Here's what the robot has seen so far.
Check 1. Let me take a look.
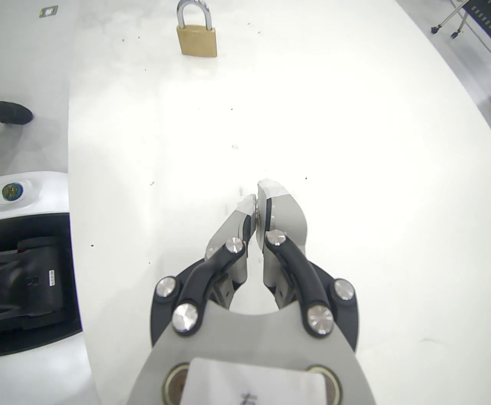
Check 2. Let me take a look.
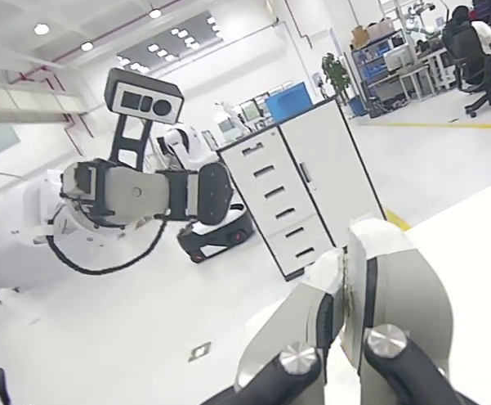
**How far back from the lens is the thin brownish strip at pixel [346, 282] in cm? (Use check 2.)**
The camera is 10.8 centimetres from the thin brownish strip at pixel [346, 282].

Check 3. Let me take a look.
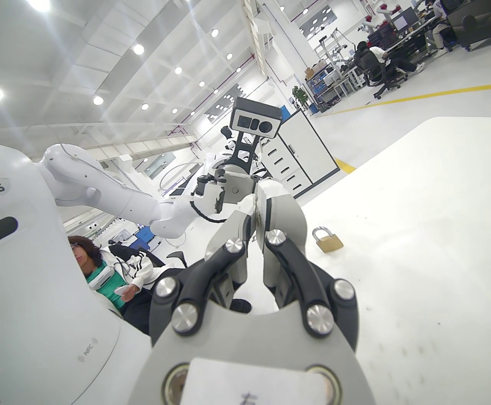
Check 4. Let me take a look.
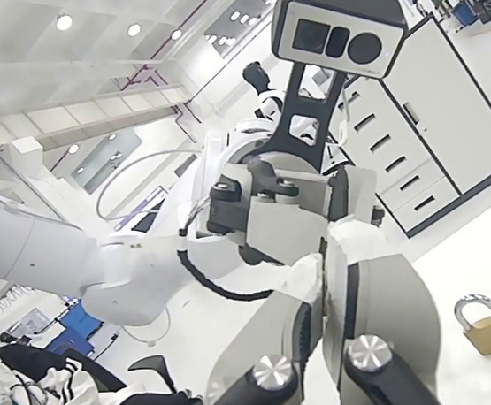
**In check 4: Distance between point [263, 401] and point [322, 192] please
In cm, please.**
They're about 15.1 centimetres apart.

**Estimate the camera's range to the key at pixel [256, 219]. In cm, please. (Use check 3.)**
Its depth is about 11.3 centimetres.

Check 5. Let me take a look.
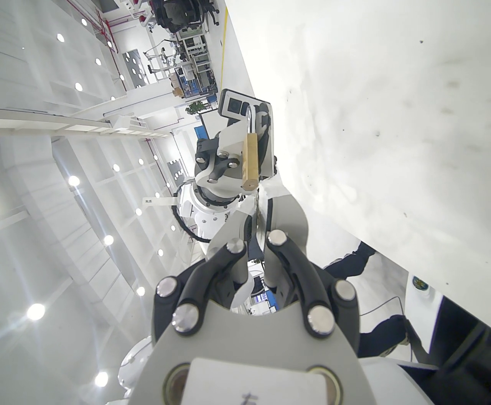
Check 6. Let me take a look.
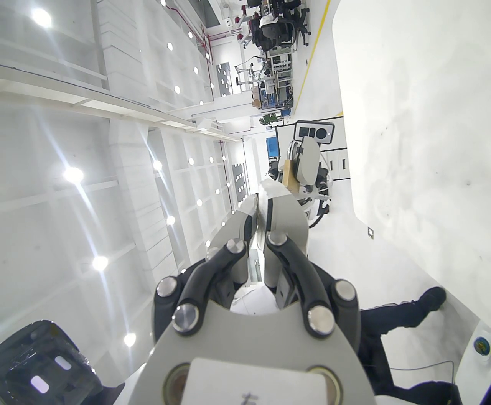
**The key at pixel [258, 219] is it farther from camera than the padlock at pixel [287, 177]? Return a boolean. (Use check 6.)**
false

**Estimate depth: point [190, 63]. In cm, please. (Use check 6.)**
508.8 centimetres from the camera.

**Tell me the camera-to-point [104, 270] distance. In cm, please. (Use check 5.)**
It's about 322.1 centimetres away.

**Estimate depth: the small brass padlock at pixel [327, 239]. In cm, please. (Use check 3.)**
About 37.3 centimetres.

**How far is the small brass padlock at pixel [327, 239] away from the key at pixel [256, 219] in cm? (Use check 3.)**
Looks like 31.3 centimetres.

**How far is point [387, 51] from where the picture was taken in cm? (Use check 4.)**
22.0 centimetres, roughly.

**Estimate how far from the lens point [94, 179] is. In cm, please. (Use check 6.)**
Maybe 270.2 centimetres.

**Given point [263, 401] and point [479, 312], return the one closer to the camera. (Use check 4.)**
Point [263, 401] is nearer.

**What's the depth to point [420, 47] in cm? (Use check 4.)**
Its depth is about 177.5 centimetres.

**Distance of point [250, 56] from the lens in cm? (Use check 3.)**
Roughly 552.4 centimetres.

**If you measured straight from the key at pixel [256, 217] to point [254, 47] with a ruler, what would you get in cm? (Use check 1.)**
Estimated: 25.3 centimetres.

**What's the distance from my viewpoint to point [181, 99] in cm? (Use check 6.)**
I'd estimate 470.6 centimetres.

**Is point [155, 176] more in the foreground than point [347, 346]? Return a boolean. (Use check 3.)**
false

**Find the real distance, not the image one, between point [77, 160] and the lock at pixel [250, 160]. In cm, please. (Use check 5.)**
460.7 centimetres

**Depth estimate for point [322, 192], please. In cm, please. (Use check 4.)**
21.6 centimetres.

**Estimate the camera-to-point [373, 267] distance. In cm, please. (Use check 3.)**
28.6 centimetres, roughly.

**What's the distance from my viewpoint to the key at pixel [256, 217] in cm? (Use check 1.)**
11.2 centimetres.

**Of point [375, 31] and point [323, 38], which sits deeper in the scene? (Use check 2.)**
Looks like point [323, 38].

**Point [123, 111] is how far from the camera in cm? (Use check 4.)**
I'd say 584.9 centimetres.

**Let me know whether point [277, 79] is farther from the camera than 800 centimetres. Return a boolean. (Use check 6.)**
false

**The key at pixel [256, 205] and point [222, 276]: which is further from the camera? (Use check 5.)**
The key at pixel [256, 205], I'd say.

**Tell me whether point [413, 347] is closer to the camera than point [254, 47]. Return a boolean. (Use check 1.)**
true

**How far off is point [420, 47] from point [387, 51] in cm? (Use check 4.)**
Straight line: 178.8 centimetres.

